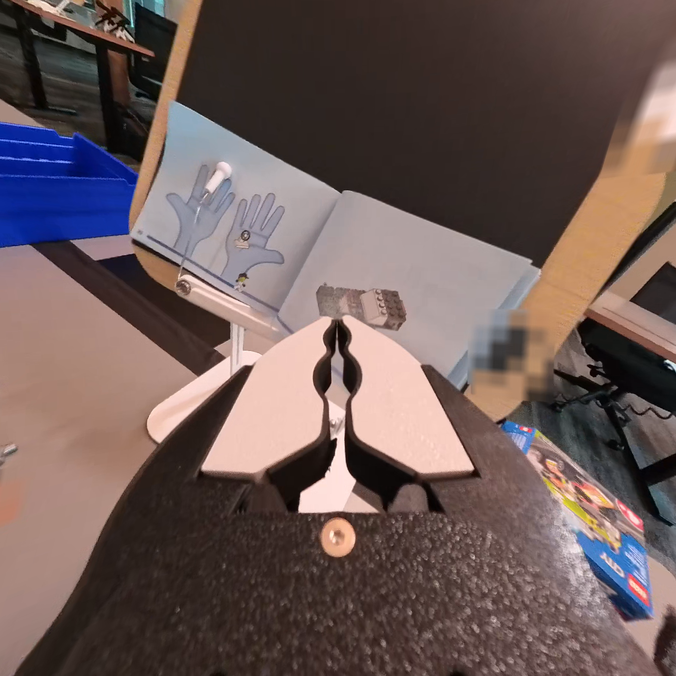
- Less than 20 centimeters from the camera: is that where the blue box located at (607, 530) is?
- No
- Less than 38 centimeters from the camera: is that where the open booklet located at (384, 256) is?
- Yes
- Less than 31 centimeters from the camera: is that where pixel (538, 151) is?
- Yes
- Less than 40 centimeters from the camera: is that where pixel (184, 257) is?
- Yes
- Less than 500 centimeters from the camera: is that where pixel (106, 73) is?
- Yes
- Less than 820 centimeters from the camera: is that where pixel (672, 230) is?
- Yes
